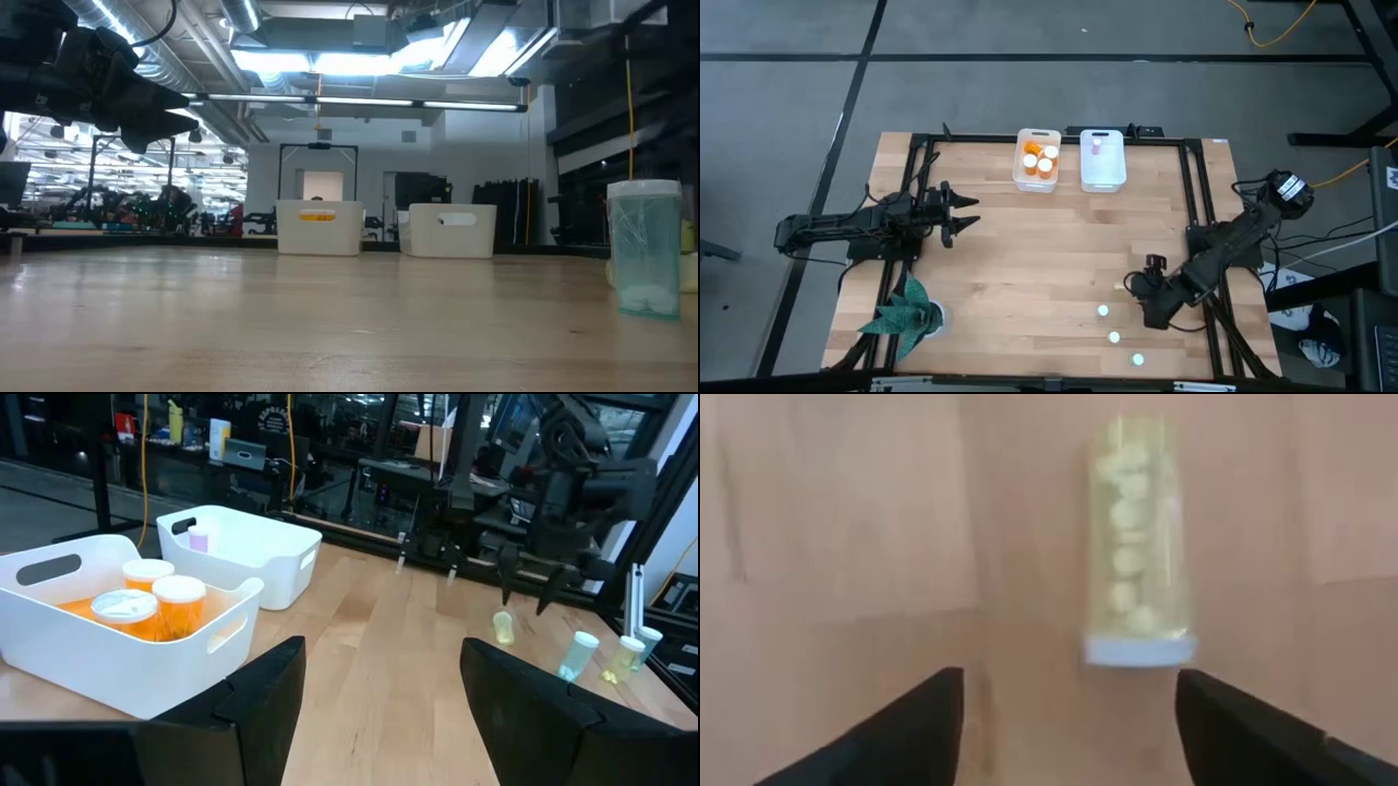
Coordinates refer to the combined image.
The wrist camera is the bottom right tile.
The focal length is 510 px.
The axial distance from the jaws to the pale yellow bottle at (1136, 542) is 4.5 cm.
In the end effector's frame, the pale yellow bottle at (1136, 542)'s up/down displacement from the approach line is 2.2 cm up.
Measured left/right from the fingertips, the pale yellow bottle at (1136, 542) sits 1.9 cm to the right.
